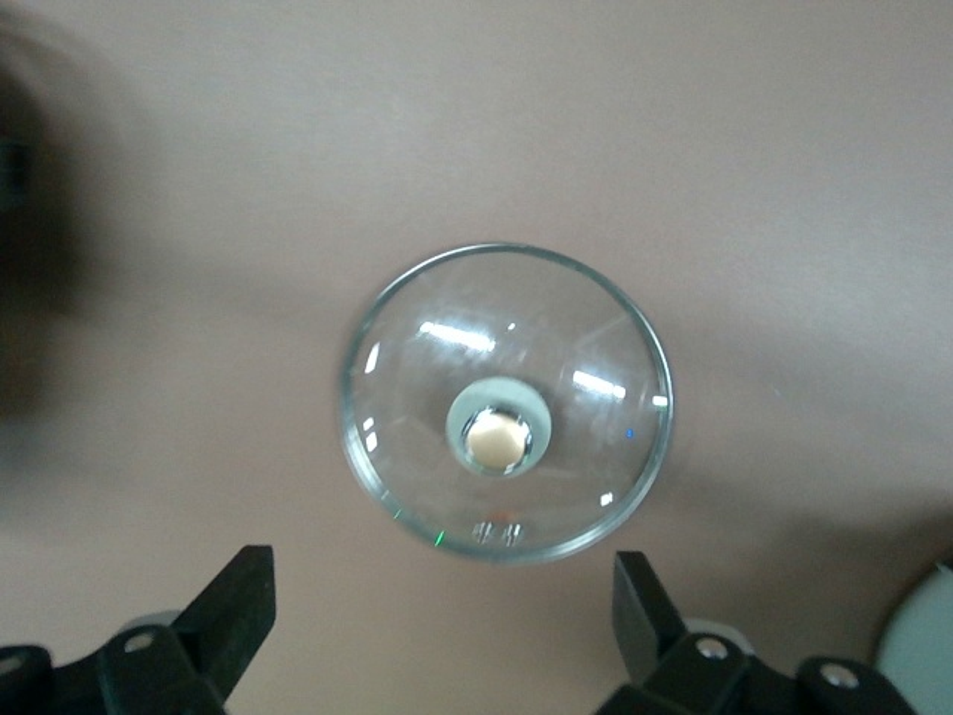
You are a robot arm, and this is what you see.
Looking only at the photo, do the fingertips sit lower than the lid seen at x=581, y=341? yes
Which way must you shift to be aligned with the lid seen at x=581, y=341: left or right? right
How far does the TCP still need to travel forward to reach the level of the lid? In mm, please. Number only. 247
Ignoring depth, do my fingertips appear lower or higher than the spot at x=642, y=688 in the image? higher
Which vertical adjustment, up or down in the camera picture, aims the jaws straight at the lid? up
